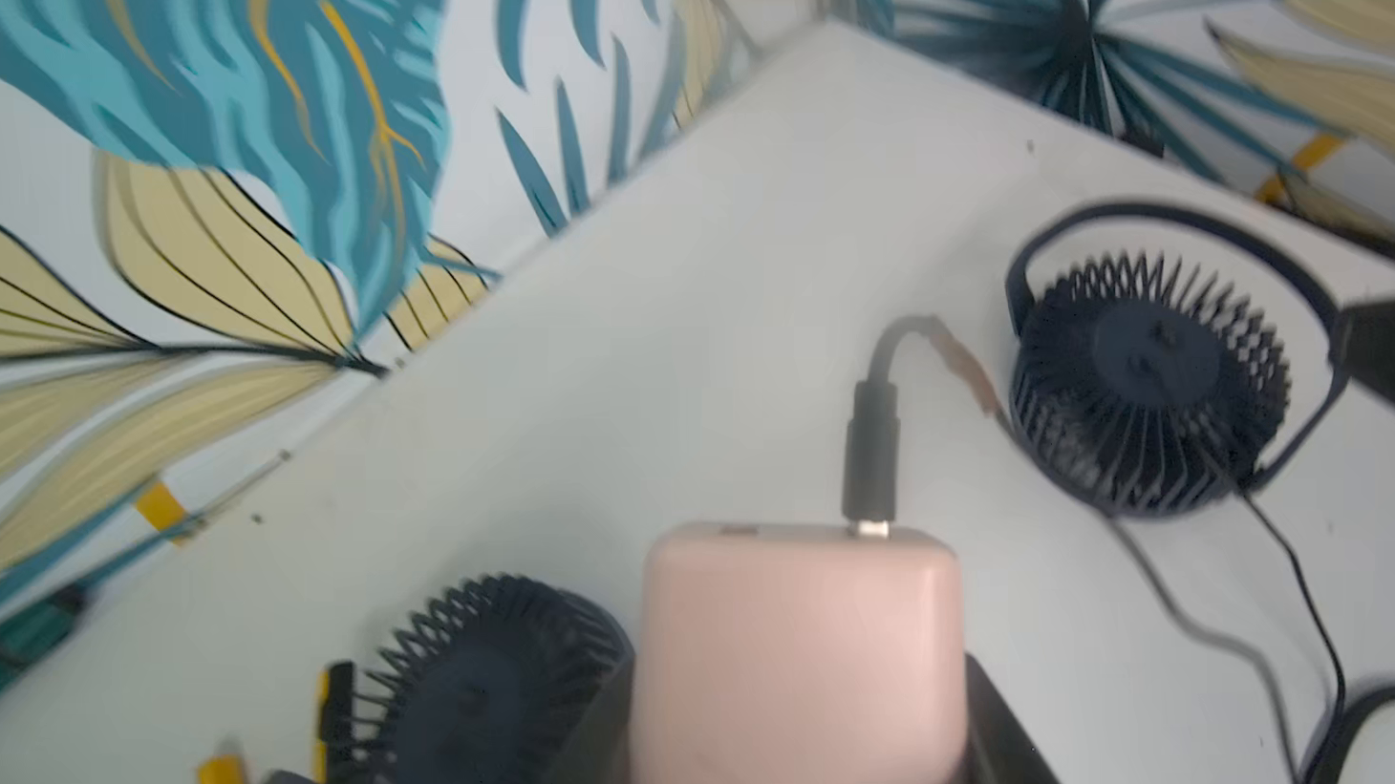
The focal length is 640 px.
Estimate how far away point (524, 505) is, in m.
0.416
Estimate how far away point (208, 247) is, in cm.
39.7
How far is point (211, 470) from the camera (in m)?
0.456
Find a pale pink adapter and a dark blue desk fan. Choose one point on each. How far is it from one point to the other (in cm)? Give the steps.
Pale pink adapter: at (796, 630), depth ≈ 7.6 cm
Dark blue desk fan: at (1146, 382), depth ≈ 32.7 cm
Gap across the image ≈ 18.0 cm
Depth gap = 32.7 - 7.6 = 25.1 cm
Distance = √(gap across the image² + depth gap²) = √(18.0² + 25.1²) = 30.9 cm
